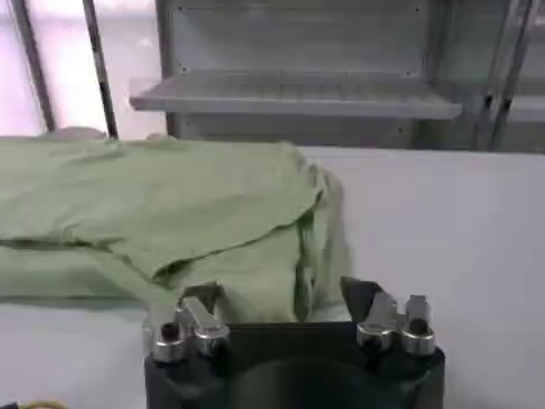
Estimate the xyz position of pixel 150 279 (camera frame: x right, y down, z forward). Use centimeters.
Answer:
(-8.5, 5.2, 26.1)

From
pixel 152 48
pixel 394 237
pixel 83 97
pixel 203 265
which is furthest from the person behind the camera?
pixel 83 97

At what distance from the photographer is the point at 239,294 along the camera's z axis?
22.7 cm

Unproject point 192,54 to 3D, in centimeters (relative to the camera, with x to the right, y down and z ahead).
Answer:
(-28.4, -53.1, 134.5)

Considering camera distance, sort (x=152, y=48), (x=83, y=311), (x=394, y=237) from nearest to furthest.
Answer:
(x=83, y=311)
(x=394, y=237)
(x=152, y=48)

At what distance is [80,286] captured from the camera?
0.831 feet

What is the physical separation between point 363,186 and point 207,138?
3.730ft

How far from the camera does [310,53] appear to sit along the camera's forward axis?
130.3 centimetres

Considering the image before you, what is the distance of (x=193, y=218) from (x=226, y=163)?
0.132 m

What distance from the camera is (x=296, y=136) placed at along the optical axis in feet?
4.650

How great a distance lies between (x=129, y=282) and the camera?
0.254 meters

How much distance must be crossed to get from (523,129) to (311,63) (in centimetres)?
76.2

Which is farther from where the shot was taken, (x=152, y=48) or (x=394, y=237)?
(x=152, y=48)

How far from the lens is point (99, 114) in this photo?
1723 millimetres

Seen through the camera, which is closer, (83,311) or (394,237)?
(83,311)

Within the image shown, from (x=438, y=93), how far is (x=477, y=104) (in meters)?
0.213

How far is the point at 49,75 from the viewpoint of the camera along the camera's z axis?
5.527ft

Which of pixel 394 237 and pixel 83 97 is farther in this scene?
pixel 83 97

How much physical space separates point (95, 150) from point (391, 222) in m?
0.382

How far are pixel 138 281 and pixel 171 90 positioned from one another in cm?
98.4

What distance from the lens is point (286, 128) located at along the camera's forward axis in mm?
1406

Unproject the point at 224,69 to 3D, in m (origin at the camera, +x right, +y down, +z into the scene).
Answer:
(-0.172, -0.483, 1.359)

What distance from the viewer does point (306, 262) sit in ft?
0.931
